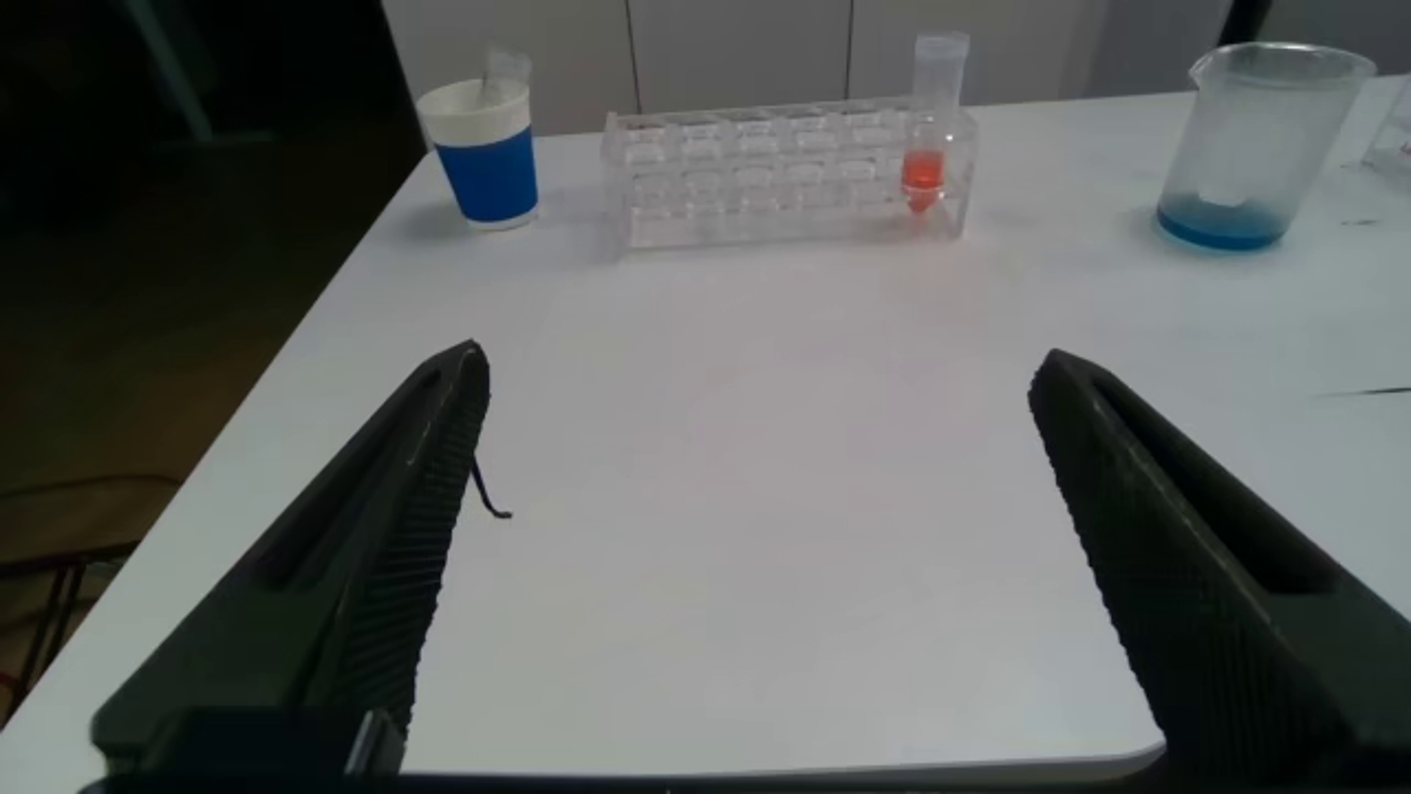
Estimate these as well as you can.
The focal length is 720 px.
<question>What depth would a depth sensor at the camera report for the blue-and-white paper cup (m)? A rough figure will do.</question>
<answer>0.48 metres</answer>
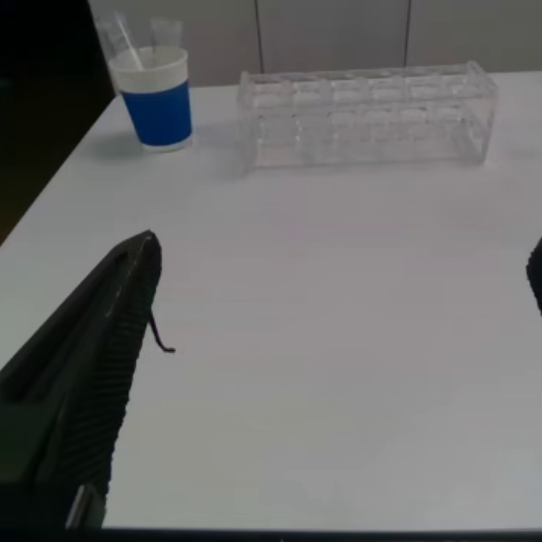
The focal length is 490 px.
<question>What depth would a depth sensor at the camera report for the blue-and-white paper cup (m)? A rough figure will do.</question>
<answer>0.48 metres</answer>
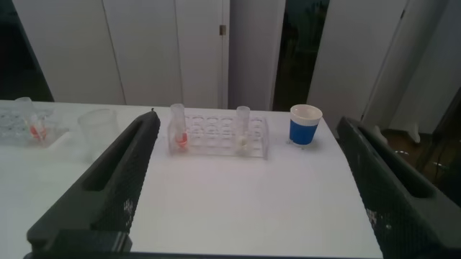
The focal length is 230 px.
<question>What depth would a depth sensor at the camera report for the blue-and-white paper cup (m)? A rough figure will do.</question>
<answer>0.59 metres</answer>
